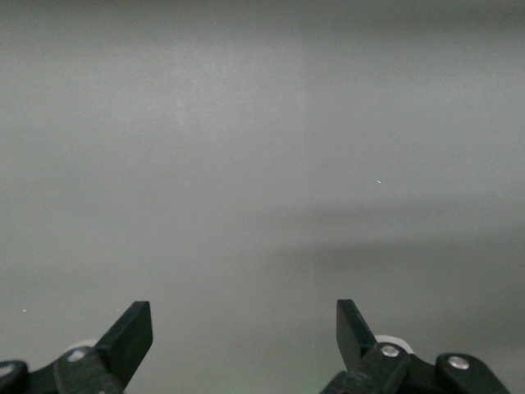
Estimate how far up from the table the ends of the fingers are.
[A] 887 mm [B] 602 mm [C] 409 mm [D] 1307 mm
[C] 409 mm
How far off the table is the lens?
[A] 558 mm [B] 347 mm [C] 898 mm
[A] 558 mm
